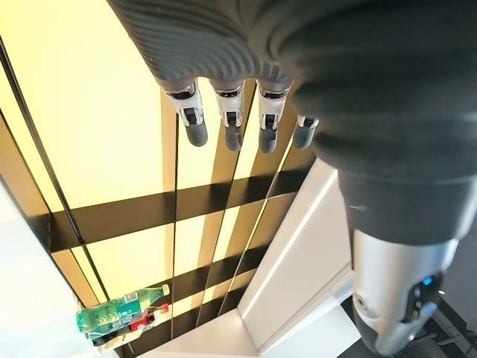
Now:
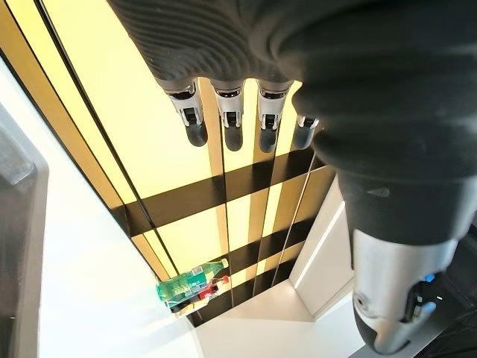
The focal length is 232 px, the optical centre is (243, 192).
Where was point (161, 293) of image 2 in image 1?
[81, 322]
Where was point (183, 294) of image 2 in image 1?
[110, 325]
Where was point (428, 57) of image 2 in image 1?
on the gripper
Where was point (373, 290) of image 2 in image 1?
on the gripper
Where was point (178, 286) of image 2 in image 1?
[105, 314]
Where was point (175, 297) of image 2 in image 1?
[99, 328]
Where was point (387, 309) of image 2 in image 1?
on the gripper
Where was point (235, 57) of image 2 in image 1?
on the gripper
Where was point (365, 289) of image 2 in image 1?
on the gripper
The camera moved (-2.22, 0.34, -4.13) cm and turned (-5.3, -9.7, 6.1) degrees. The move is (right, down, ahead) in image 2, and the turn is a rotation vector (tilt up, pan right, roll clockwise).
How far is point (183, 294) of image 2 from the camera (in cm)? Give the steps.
Same point in image 1: (110, 325)
Lens distortion: small
Without the rotation = (110, 325) rotated by (5.3, 9.7, -6.1) degrees = (174, 300)
Disparity in x = 174 − 183 = -9 px, too small to triangulate
Depth ≈ 86.0 cm
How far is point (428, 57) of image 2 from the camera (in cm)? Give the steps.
Same point in image 1: it moves with the camera, so can't triangulate
Depth ≈ 4.6 cm
